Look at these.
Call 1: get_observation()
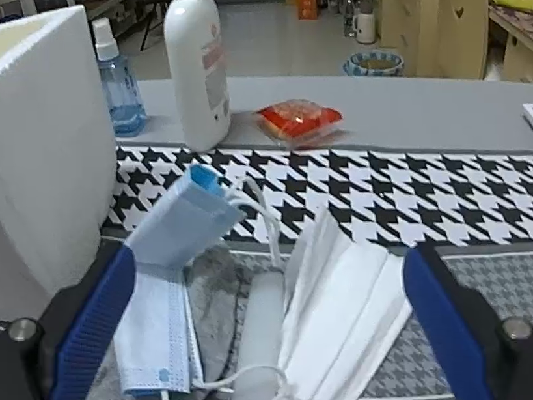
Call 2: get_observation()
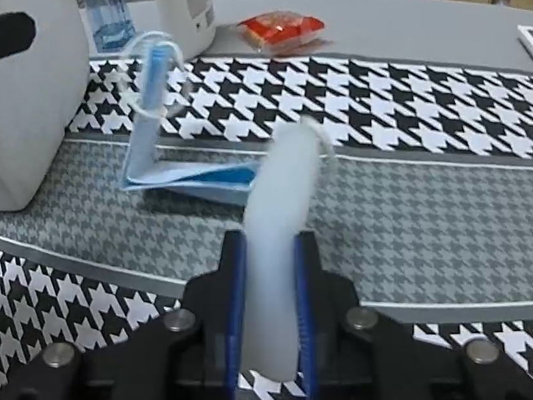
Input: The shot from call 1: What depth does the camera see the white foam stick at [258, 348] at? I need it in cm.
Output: 19.9
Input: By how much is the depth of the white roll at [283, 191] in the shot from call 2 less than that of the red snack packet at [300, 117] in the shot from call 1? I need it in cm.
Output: 24.2
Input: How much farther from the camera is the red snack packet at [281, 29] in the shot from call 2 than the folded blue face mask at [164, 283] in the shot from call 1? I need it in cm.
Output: 13.0
